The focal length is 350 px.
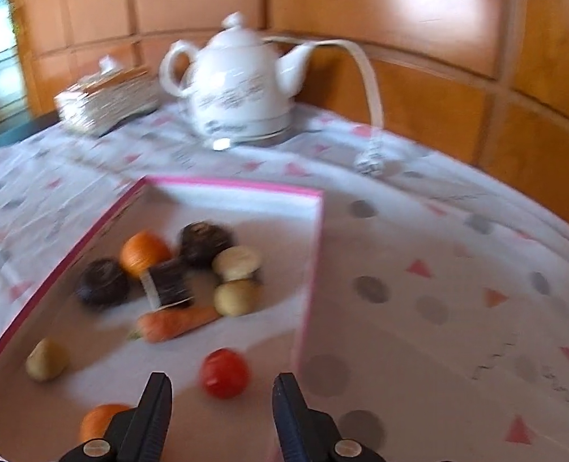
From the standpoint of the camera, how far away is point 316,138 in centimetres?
52.1

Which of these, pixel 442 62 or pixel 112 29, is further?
pixel 112 29

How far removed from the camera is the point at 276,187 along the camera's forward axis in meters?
0.34

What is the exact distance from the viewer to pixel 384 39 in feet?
1.44

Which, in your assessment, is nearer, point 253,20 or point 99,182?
point 99,182

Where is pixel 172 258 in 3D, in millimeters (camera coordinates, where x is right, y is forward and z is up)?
(-76, 229, -18)

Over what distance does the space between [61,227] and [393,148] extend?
44.5 cm

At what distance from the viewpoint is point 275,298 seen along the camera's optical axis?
25.1 cm

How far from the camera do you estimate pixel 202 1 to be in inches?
22.10

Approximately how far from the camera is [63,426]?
0.491ft

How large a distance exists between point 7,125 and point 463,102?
4.26 metres

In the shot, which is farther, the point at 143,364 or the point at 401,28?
the point at 401,28

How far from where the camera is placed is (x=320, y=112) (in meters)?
0.55

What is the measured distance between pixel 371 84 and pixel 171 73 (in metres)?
0.31

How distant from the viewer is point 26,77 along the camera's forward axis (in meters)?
1.90

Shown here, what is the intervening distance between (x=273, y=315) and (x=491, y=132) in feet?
1.32

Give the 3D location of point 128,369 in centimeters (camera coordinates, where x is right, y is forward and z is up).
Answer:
(-9.7, 18.9, -8.6)

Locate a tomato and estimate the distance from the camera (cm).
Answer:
(225, 373), 17.4 cm
